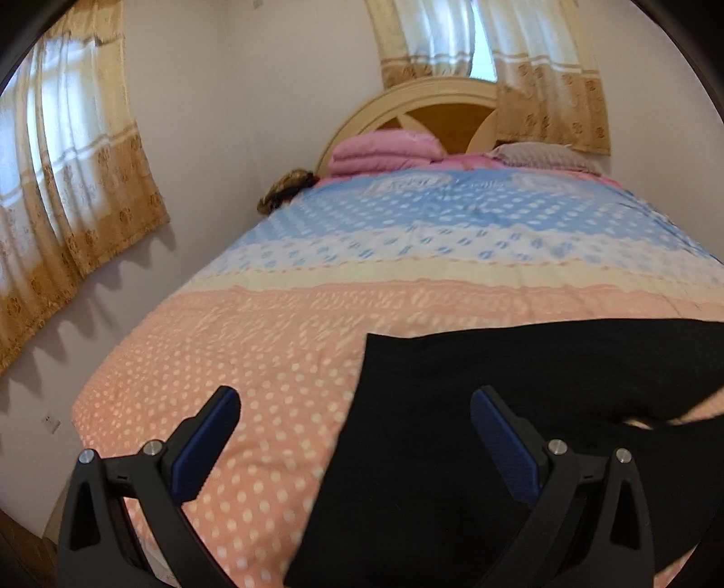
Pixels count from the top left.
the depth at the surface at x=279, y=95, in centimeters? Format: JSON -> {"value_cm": 151.8}
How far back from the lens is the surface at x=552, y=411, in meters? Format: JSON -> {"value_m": 0.171}
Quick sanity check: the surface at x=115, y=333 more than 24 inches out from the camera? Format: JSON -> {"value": true}
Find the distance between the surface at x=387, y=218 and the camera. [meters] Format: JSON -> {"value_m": 0.605}
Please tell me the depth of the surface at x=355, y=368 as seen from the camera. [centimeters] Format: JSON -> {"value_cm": 26.5}
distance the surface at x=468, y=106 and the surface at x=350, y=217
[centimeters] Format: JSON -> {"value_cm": 134.1}
